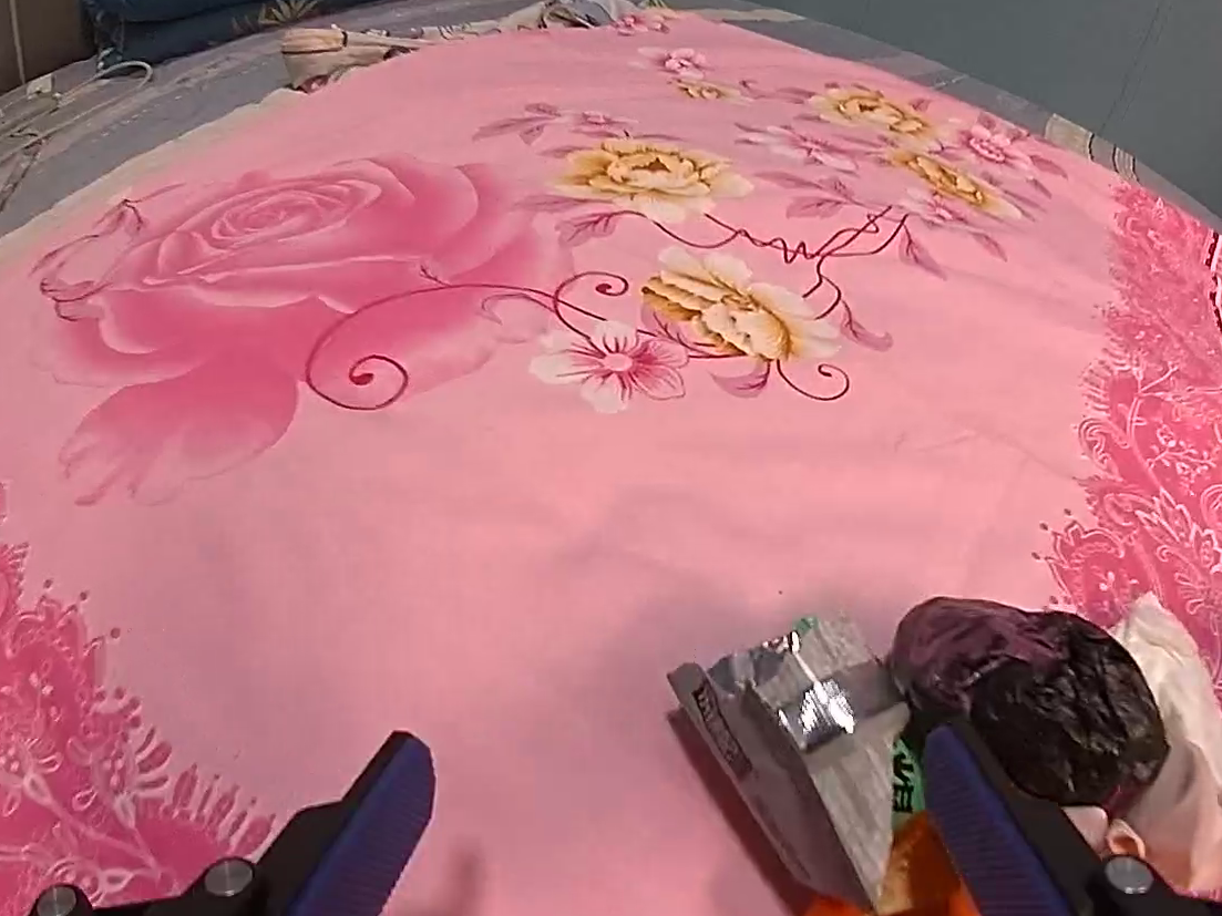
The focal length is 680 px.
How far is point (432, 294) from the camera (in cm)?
28.6
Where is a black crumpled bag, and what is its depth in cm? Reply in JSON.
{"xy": [1044, 696], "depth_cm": 14.4}
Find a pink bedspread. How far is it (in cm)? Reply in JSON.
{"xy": [345, 576], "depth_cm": 19.0}
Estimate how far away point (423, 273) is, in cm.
29.5
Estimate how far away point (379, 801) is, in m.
0.094
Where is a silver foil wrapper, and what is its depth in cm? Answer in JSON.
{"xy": [792, 740], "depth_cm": 13.8}
